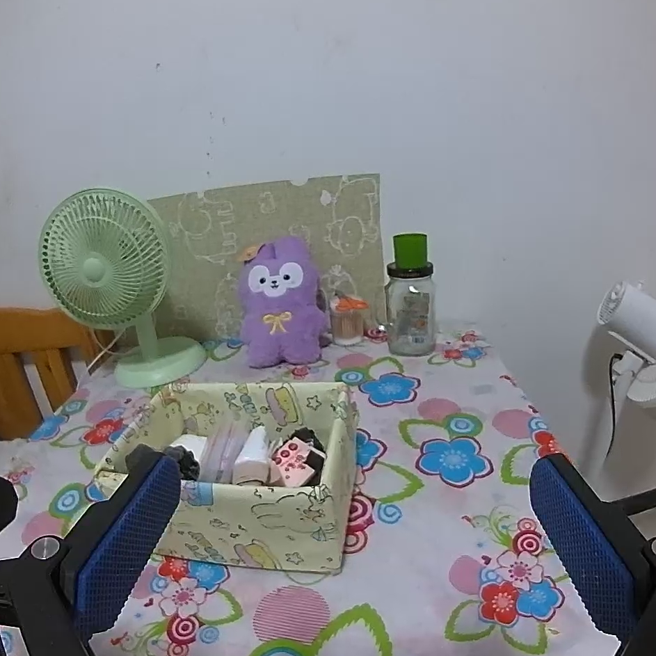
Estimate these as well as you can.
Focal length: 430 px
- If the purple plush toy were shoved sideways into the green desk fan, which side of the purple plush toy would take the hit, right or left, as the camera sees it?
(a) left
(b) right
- a
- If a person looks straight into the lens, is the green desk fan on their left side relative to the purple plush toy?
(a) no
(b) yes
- a
